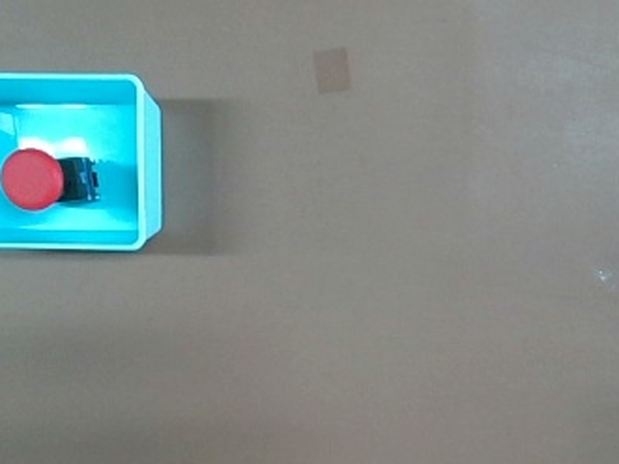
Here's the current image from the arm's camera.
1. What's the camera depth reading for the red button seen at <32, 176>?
The red button seen at <32, 176> sits about 18 in away.
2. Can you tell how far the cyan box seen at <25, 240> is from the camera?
19 in, roughly.
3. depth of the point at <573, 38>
I'd estimate 20 in.
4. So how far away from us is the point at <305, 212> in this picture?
21 in from the camera.
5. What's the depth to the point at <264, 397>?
Maybe 21 in.
